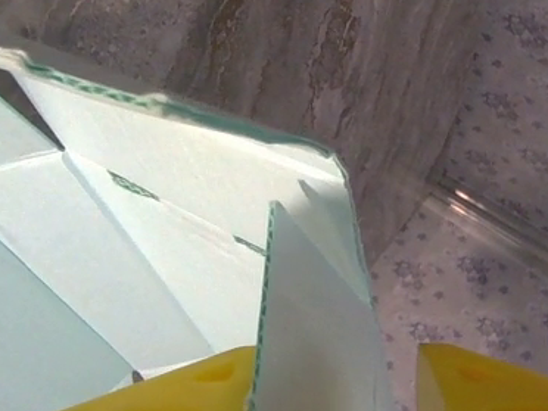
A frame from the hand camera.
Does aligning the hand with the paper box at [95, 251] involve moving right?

No.

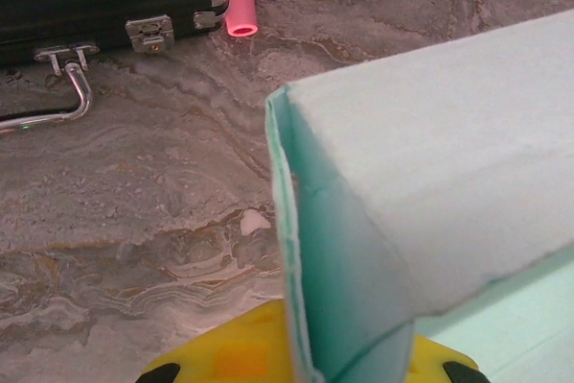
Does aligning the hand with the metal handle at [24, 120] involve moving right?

No.

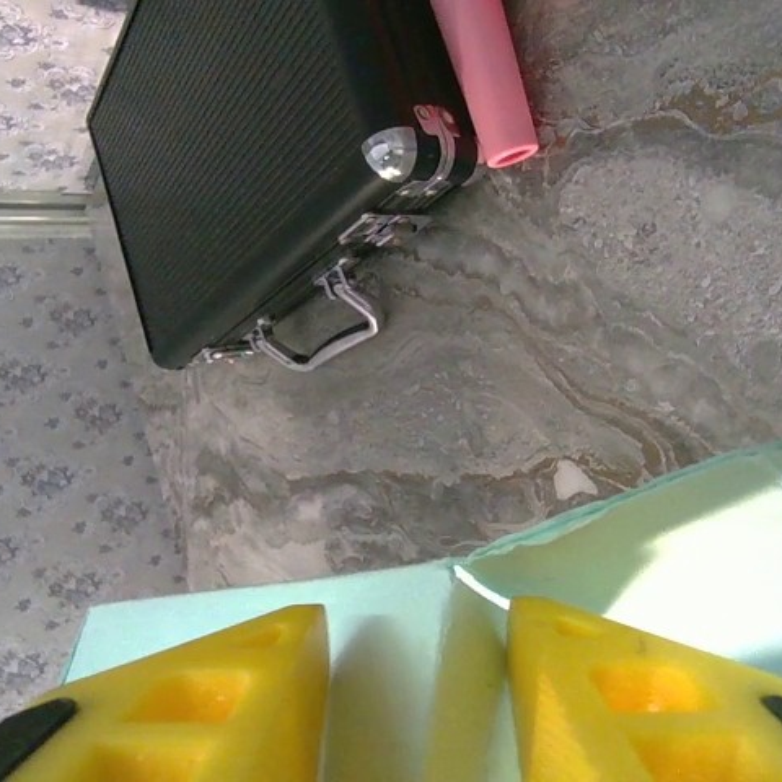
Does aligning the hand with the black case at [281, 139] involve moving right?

No.

